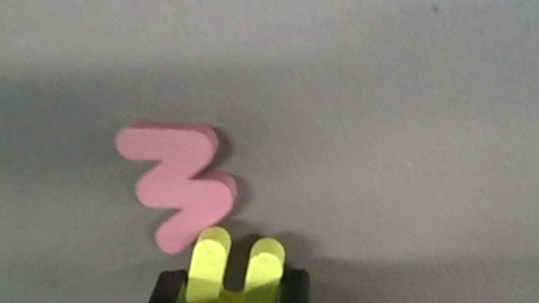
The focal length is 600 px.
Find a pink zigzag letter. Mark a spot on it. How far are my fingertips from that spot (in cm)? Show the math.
Where the fingertips would meet: pixel (232, 300), depth ~ 16.4 cm
Pink zigzag letter: pixel (179, 187), depth ~ 15.7 cm
Forward = object depth - fingertip depth = 15.7 - 16.4 = -0.7 cm
Right of the fingertips ~ -1.3 cm
Down from the fingertips ~ -3.2 cm
Total distance = sqrt(forward**2 + right**2 + down**2) = sqrt((-0.7)**2 + (-1.3)**2 + (-3.2)**2) = 3.5 cm
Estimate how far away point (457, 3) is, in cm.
14.8
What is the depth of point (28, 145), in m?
0.169
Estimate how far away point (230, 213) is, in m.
0.165
